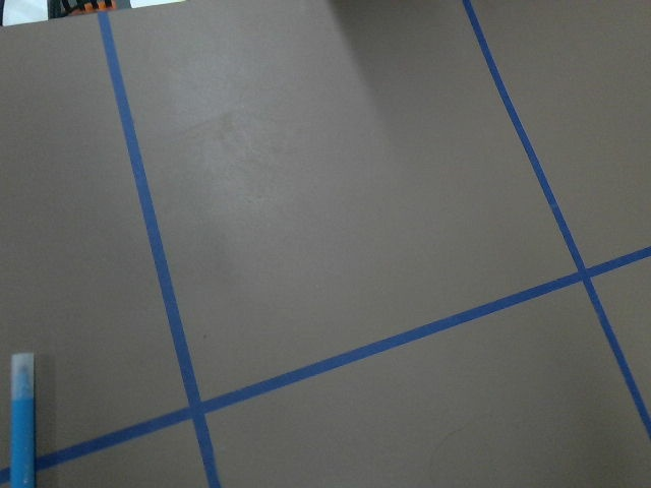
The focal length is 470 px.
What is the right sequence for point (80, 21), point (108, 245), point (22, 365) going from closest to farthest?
point (22, 365), point (108, 245), point (80, 21)

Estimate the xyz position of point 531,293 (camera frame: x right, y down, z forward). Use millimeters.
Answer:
(201, 50, 459)

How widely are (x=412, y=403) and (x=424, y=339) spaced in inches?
2.25

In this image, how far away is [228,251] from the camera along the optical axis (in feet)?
1.389

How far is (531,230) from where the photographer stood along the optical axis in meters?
0.480

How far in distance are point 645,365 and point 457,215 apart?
23.3cm

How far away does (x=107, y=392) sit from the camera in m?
0.373

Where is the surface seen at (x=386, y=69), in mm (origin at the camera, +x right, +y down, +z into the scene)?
(66, -188, 511)

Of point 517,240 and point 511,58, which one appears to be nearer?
point 517,240

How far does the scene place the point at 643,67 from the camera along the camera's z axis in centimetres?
57.1

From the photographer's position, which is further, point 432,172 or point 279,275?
point 432,172

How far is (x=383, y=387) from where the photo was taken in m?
0.410

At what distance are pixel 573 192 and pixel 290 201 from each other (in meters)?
0.303

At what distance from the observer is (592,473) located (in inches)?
16.41

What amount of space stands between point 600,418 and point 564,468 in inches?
2.37

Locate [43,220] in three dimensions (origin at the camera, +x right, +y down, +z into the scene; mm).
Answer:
(-244, -19, 405)

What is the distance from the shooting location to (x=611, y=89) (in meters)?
0.552

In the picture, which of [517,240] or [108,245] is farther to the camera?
[517,240]

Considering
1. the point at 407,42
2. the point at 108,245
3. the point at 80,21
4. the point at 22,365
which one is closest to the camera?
the point at 22,365

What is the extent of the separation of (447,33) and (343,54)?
0.426 ft

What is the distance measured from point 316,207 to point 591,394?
312 millimetres

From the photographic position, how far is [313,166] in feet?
1.517

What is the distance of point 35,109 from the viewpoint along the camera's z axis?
434 mm
